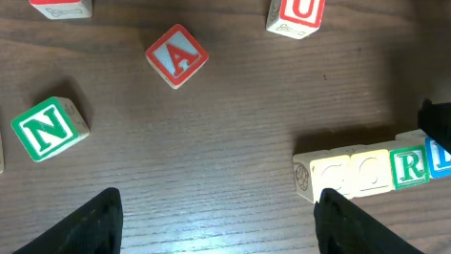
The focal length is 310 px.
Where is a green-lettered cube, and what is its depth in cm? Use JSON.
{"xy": [50, 128], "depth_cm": 18.2}
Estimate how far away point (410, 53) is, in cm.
25.8
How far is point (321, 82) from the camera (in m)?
0.24
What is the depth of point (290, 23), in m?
0.21
